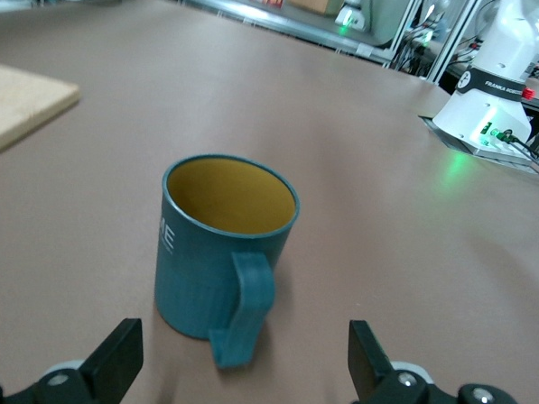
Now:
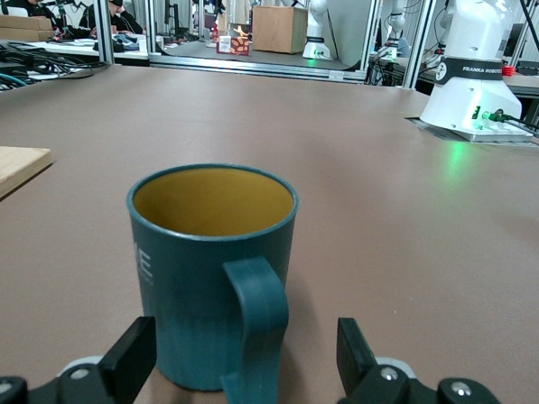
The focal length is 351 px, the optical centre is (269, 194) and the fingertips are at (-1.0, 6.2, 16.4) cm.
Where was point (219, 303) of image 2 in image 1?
[221, 279]
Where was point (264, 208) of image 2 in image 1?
[269, 203]
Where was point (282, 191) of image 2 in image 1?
[287, 196]
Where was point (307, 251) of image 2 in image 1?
[297, 236]
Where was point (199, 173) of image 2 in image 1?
[222, 162]
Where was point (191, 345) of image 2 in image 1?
[192, 303]
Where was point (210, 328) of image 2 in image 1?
[210, 295]
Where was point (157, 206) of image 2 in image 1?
[183, 186]
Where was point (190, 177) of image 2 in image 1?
[212, 164]
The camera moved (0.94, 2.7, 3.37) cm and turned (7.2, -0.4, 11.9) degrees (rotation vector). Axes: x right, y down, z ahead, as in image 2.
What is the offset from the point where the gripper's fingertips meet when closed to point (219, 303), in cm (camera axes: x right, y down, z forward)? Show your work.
In image 1: (221, 279)
Lens distortion: small
Corrected for the turn = (221, 279) rotated by (-7.2, 0.4, -11.9) degrees = (246, 335)
Parallax in y = 335 − 303 = 32 px
Pixels from centre = 335 − 194 = 141 px
Depth = (focal length × move down − pixels from centre × move ahead) ÷ parallax = (351 × 2.7 − 141 × 3.37) ÷ 32 = (947.7 − 475.17) ÷ 32 = 472.53 ÷ 32 = 14.8 cm
Right of the camera = (x − centre x) × depth ÷ focal length = (219 − 269) × 14.8 ÷ 351 = -2.1 cm
Down from the camera = (y − centre y) × depth ÷ focal length = (303 − 194) × 14.8 ÷ 351 = 4.6 cm
From the fingertips = (right, down, depth) − fingertips = (-2.1, 4.6, 14.8) − (-1.0, 6.2, 16.4) = (-1.1, -1.6, -1.6) cm
If I closed now, would that point be between the fingertips? maybe
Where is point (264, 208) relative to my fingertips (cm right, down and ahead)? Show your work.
In image 1: (269, 203)
Lens distortion: small
Corrected for the turn = (269, 203) rotated by (-7.2, 0.4, -11.9) degrees = (278, 247)
Parallax in y = 247 − 208 = 39 px
Pixels from centre = 247 − 194 = 53 px
Depth = (focal length × move down − pixels from centre × move ahead) ÷ parallax = (351 × 2.7 − 53 × 3.37) ÷ 39 = (947.7 − 178.61) ÷ 39 = 769.09 ÷ 39 = 19.7 cm
Right of the camera = (x − centre x) × depth ÷ focal length = (264 − 269) × 19.7 ÷ 351 = -0.3 cm
Down from the camera = (y − centre y) × depth ÷ focal length = (208 − 194) × 19.7 ÷ 351 = 0.8 cm
From the fingertips = (right, down, depth) − fingertips = (-0.3, 0.8, 19.7) − (-1.0, 6.2, 16.4) = (0.7, -5.4, 3.3) cm
If I closed now, would that point be between the fingertips? no
